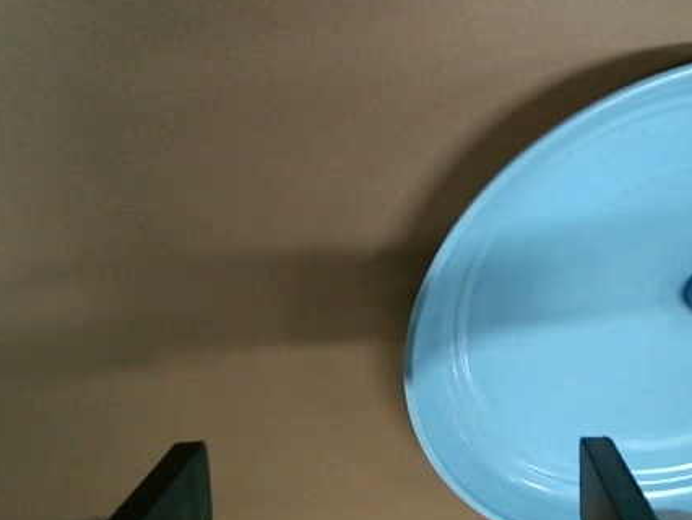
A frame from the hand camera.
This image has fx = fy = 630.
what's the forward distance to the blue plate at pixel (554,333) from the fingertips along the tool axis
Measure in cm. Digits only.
5.2
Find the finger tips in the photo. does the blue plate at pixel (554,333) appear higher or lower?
higher
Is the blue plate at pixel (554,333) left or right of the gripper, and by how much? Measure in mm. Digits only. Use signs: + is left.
-51
